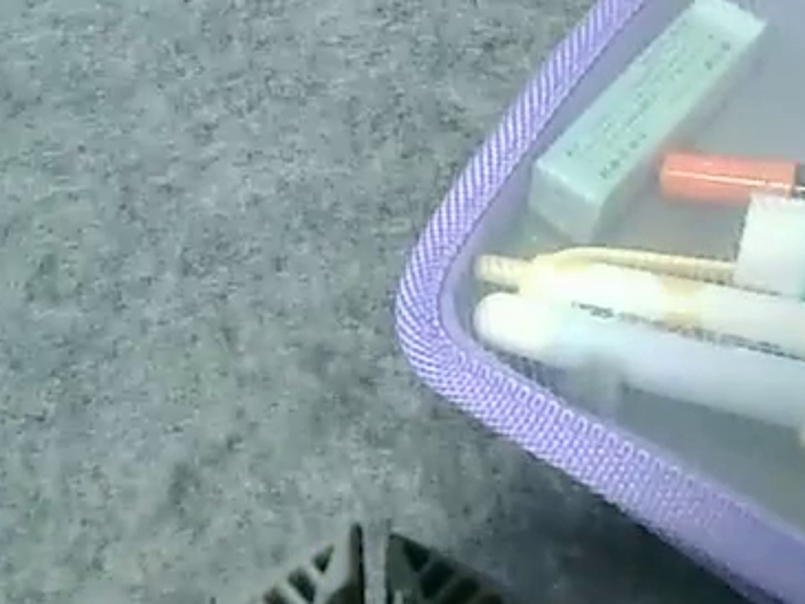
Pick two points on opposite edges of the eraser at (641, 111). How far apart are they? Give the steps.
Actual size: about 1.8 cm
Endpoints: (610, 86), (671, 135)
Size in the image = sqrt((671 - 610)^2 + (135 - 86)^2) = 78 px
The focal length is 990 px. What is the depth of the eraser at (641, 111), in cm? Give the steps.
Distance = focal length * actual size / size in the image = 990 * 1.8 / 78 = 22.8 cm
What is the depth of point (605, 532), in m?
0.180
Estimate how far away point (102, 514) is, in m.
0.195
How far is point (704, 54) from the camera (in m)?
0.224
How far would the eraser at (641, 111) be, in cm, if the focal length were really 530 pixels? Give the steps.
Distance = focal length * actual size / size in the image = 530 * 1.8 / 78 = 12.2 cm
